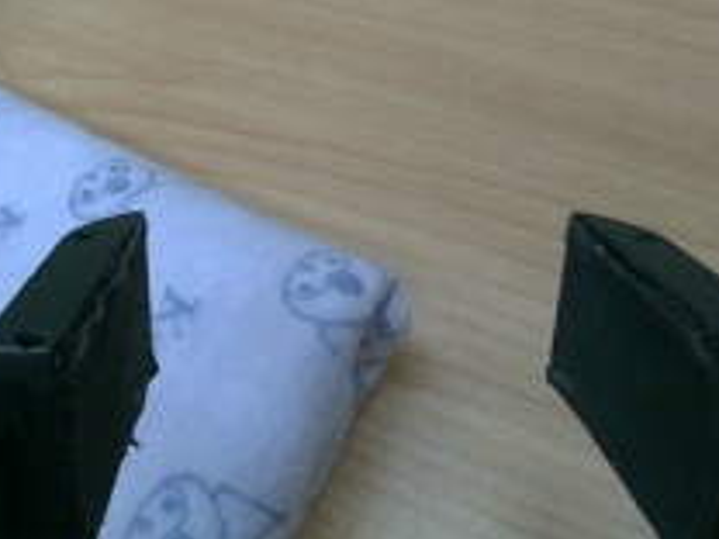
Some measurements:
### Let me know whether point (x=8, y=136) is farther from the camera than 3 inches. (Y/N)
Y

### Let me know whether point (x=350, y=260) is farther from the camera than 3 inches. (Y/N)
Y

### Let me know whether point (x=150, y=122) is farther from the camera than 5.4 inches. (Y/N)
Y

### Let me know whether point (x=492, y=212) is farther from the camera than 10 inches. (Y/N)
N

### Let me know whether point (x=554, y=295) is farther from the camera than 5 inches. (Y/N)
Y

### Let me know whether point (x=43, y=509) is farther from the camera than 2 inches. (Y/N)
Y

